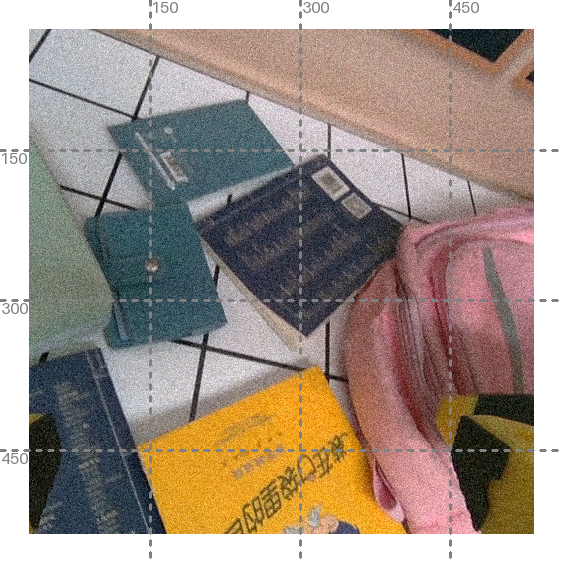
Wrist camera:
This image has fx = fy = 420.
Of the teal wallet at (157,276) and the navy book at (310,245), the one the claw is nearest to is the teal wallet.
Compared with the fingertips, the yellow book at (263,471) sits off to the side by 0.6 centimetres right.
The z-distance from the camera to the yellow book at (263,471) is 25.7 centimetres.
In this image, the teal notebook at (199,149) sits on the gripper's left.
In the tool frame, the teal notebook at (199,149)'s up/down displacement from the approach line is 1.4 centimetres up.
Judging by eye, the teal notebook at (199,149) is 37.4 centimetres from the camera.
